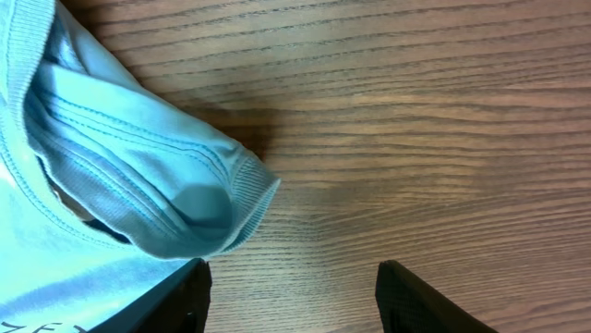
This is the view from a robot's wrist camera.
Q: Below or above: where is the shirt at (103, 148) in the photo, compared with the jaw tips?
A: The shirt at (103, 148) appears above the jaw tips in the photo.
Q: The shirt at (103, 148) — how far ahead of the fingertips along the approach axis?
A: Approximately 2.8 in.
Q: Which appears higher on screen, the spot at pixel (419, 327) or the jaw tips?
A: In the 2D image, the jaw tips appear higher than the spot at pixel (419, 327).
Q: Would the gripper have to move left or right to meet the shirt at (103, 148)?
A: Going by the photo, left.
